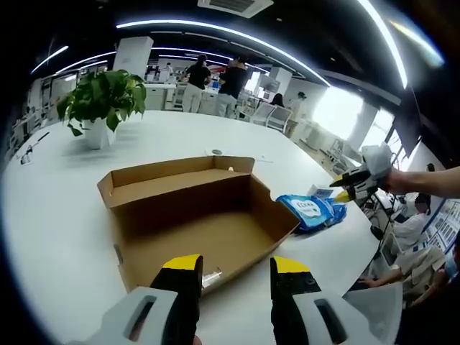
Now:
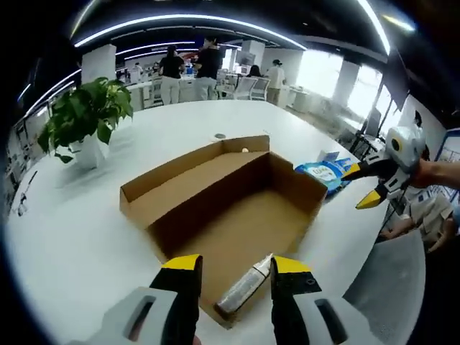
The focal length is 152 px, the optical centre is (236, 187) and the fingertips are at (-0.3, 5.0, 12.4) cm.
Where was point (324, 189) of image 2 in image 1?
[297, 220]
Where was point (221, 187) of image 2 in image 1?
[191, 195]
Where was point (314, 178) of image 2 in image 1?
[292, 209]
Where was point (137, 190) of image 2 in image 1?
[124, 178]
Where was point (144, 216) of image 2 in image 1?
[117, 199]
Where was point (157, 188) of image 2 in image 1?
[141, 182]
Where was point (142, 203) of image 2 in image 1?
[122, 190]
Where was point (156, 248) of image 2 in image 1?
[117, 232]
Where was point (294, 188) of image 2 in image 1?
[266, 215]
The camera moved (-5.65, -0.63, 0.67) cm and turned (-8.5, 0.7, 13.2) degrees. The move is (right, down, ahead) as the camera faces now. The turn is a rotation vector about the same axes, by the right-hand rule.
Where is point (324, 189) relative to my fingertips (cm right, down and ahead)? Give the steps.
In image 1: (297, 220)
Lens distortion: too large to triangulate
Depth ≈ 26.7 cm
Right of the camera ≈ 17.5 cm
Down from the camera ≈ 0.4 cm
Offset = (right, down, depth) − fingertips = (17.5, 0.4, 26.7) − (-0.3, 5.0, 12.4) = (17.8, -4.6, 14.3) cm
If I closed now, would that point be between the fingertips? no
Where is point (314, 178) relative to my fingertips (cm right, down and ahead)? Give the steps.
In image 1: (292, 209)
Lens distortion: too large to triangulate
Depth ≈ 27.5 cm
Right of the camera ≈ 15.5 cm
Down from the camera ≈ -1.7 cm
Offset = (right, down, depth) − fingertips = (15.5, -1.7, 27.5) − (-0.3, 5.0, 12.4) = (15.8, -6.7, 15.1) cm
If I closed now, would that point be between the fingertips? no
